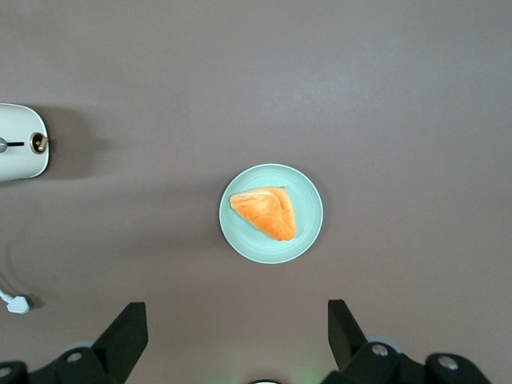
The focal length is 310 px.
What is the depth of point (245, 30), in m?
0.56
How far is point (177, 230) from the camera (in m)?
0.63
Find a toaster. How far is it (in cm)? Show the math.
Position in the image: (20, 153)
Opposite edges: (24, 106), (24, 178)
Span in the image = 178 - 106 = 72 px
Actual span ≈ 13.1 cm
Distance from the camera = focal length * actual span / span in the image = 310 * 13.1 / 72 = 56.4 cm
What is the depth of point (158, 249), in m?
0.64
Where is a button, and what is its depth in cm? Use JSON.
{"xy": [37, 143], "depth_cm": 55.4}
